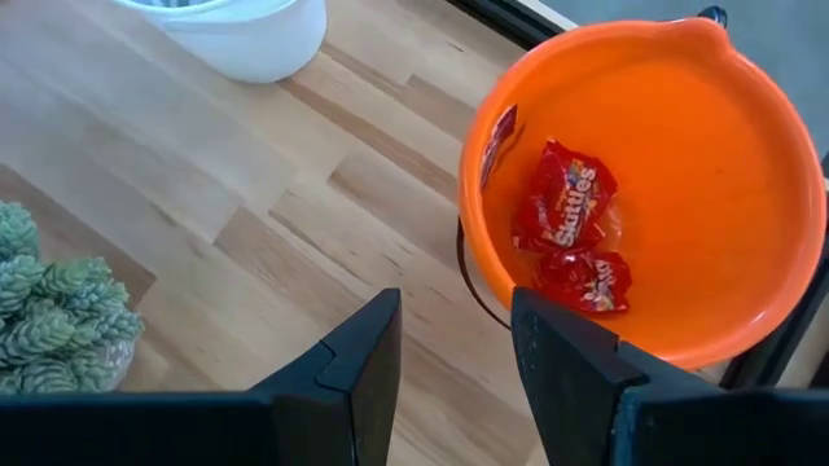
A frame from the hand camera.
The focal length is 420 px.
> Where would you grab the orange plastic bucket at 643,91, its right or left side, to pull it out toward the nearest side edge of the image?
right
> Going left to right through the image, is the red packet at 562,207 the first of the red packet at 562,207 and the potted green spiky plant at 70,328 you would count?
no
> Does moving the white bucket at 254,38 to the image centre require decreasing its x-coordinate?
no
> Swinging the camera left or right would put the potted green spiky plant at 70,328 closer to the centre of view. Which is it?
left
